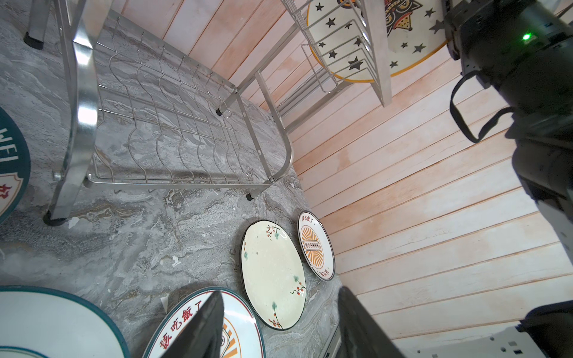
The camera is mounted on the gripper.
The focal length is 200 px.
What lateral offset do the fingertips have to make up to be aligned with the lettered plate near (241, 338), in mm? About 59 mm to the left, I think.
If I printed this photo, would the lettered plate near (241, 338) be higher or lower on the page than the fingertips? The lettered plate near (241, 338) is lower in the photo.
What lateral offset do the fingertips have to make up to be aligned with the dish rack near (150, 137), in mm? About 214 mm to the left, I think.
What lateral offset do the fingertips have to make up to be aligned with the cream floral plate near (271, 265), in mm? About 21 mm to the left, I think.
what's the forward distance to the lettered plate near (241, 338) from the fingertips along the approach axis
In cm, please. Approx. 10.5 cm.
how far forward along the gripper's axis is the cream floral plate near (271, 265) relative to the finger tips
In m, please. About 0.240 m.
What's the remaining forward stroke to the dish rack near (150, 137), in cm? Estimated 26.2 cm.
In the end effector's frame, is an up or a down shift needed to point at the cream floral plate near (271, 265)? It's down.
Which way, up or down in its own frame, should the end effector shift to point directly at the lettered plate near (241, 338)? The gripper should go down.
